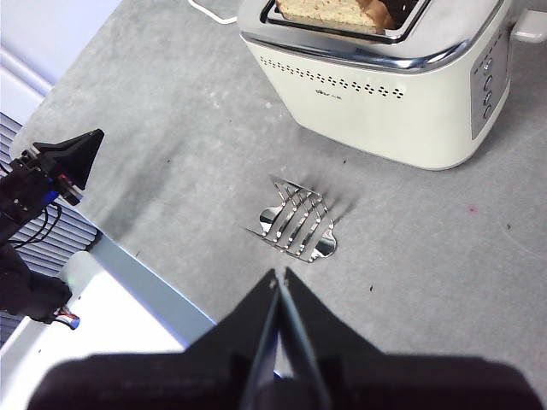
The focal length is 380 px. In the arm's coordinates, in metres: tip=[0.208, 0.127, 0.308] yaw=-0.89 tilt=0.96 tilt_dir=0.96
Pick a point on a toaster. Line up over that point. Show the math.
Toaster: pixel (385, 77)
Spot straight below the gripper: (392, 388)
Offset right in the picture ≈ 0.043 m
Offset up in the picture ≈ 0.210 m
Picture right, in the arm's axes = (cos(yaw), sin(yaw)) = (cos(-0.89), sin(-0.89)) = (0.629, -0.777)
Picture up, in the arm's axes = (-sin(yaw), cos(yaw)) = (0.777, 0.629)
Move = offset right × picture right + offset up × picture up = 0.043 × (0.629, -0.777) + 0.210 × (0.777, 0.629) = (0.190, 0.099) m
Target = tip + move = (0.208, 0.127) + (0.190, 0.099) = (0.398, 0.226) m
Length of the move = √(0.190² + 0.099²) = 0.214 m
Already lined up (within 0.02 m)? 0.214 ≥ 0.02, so no
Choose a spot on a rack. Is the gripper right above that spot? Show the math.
Rack: pixel (298, 219)
Spot straight below the gripper: (392, 388)
Offset right in the picture ≈ -0.086 m
Offset up in the picture ≈ 0.191 m
Picture right, in the arm's axes = (cos(yaw), sin(yaw)) = (cos(-0.89), sin(-0.89)) = (0.629, -0.777)
Picture up, in the arm's axes = (-sin(yaw), cos(yaw)) = (0.777, 0.629)
Move = offset right × picture right + offset up × picture up = -0.086 × (0.629, -0.777) + 0.191 × (0.777, 0.629) = (0.094, 0.187) m
Target = tip + move = (0.208, 0.127) + (0.094, 0.187) = (0.302, 0.314) m
Length of the move = √(0.094² + 0.187²) = 0.209 m
Lined up (within 0.02 m)? 0.209 ≥ 0.02, so no
